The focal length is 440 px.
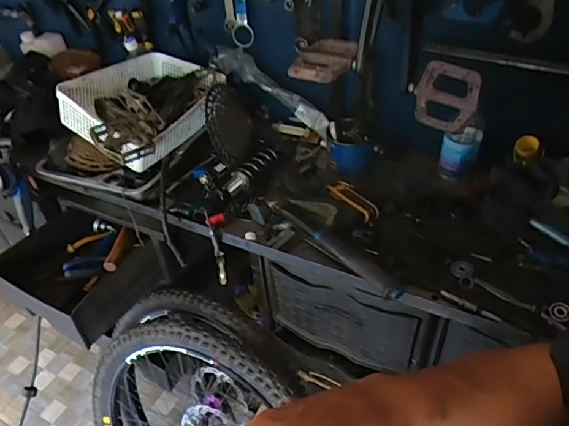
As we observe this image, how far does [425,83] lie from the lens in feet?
2.346

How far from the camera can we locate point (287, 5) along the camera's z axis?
0.965m

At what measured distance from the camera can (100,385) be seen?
115.8 cm

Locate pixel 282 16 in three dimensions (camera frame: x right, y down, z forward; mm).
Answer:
(-5, -436, 984)

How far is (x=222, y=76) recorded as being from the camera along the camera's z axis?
1064mm

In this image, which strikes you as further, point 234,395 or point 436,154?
point 234,395

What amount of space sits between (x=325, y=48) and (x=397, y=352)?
57.3cm

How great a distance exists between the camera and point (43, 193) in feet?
3.809

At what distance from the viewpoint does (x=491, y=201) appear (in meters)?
0.863

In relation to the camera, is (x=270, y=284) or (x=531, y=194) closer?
(x=531, y=194)

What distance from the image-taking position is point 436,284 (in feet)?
2.412

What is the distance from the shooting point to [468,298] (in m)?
0.708

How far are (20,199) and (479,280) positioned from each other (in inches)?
41.61

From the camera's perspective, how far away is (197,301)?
3.416ft

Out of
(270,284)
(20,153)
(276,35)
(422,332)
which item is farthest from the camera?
(20,153)

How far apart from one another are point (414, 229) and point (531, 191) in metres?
0.223

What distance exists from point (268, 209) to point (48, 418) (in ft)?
3.910

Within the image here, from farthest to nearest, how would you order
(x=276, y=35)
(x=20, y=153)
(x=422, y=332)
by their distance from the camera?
(x=20, y=153), (x=276, y=35), (x=422, y=332)

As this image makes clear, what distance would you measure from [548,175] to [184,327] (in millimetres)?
787

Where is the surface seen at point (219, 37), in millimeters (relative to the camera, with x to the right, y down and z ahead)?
(-161, -439, 1107)

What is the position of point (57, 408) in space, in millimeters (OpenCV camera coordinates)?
(-773, 667, 1514)

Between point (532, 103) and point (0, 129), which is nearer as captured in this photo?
point (532, 103)

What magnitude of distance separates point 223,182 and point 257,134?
0.170m
